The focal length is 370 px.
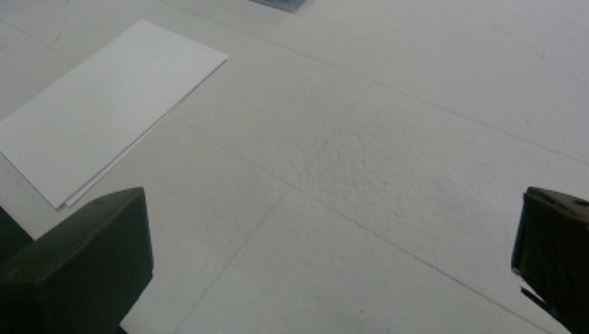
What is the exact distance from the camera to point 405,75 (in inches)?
9.55

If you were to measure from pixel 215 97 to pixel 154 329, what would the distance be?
15.0 cm

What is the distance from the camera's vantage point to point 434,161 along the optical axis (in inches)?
8.05

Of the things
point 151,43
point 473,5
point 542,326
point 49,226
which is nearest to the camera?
point 542,326

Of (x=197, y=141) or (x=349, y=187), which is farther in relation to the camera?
(x=197, y=141)

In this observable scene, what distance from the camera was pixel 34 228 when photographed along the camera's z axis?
21.8cm

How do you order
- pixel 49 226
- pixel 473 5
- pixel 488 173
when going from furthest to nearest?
pixel 473 5 → pixel 49 226 → pixel 488 173

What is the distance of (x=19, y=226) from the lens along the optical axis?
0.220m

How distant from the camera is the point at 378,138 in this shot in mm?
218

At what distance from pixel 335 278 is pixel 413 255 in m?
0.040

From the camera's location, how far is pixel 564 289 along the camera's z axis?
0.075 m

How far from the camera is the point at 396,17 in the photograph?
0.275m

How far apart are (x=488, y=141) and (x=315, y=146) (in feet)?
0.321

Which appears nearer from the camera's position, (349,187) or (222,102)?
(349,187)

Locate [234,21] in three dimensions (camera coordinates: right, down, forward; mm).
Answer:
(-48, -117, 299)

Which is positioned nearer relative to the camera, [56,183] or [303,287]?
[303,287]

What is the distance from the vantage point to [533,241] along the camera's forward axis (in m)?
0.082

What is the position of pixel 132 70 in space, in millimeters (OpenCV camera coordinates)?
(-124, -74, 284)

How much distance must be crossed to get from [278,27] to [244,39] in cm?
2.8

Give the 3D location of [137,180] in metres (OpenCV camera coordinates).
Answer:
(-0.096, 0.008, 0.225)

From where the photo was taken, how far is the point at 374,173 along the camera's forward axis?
0.672ft

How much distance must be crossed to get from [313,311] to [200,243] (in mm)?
70

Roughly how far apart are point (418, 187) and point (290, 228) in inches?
2.85
